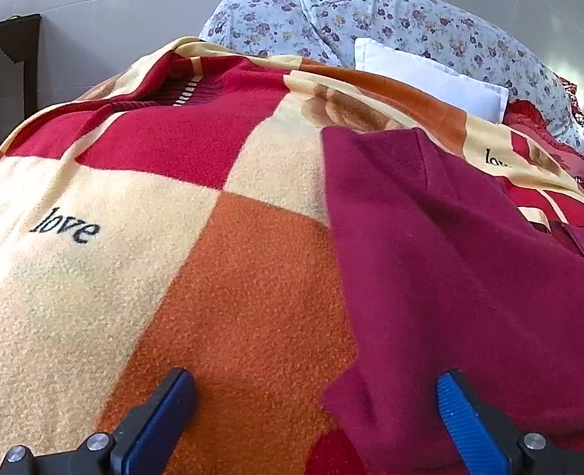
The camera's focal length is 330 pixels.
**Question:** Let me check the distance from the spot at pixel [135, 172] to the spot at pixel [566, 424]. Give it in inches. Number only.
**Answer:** 11.0

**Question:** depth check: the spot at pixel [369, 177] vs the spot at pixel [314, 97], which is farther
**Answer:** spot at pixel [314, 97]

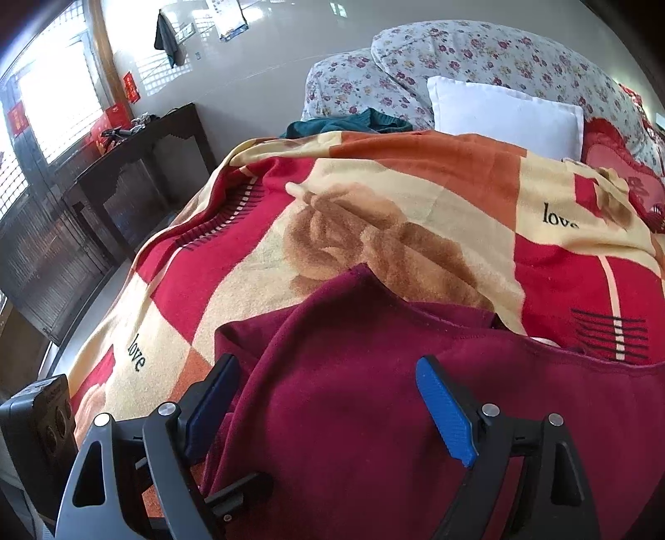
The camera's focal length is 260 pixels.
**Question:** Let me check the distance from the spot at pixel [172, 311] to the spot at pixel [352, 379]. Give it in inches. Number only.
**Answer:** 7.9

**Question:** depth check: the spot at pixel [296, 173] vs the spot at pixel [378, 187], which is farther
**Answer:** spot at pixel [296, 173]

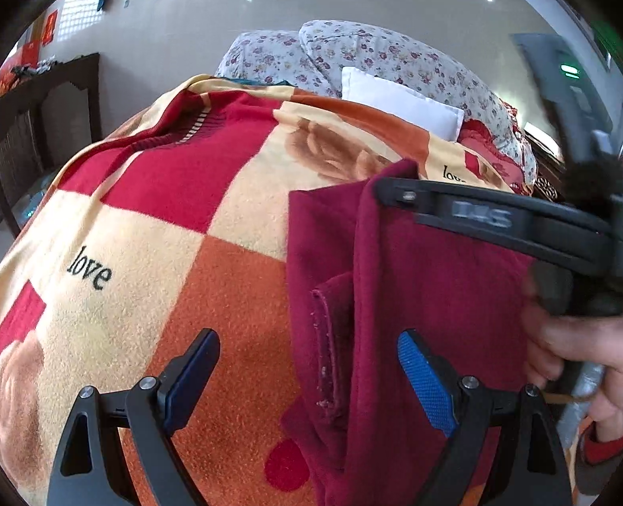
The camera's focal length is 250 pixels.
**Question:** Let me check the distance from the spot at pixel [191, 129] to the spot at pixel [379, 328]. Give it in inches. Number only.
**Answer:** 13.2

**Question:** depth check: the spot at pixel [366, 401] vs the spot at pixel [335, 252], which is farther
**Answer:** spot at pixel [335, 252]

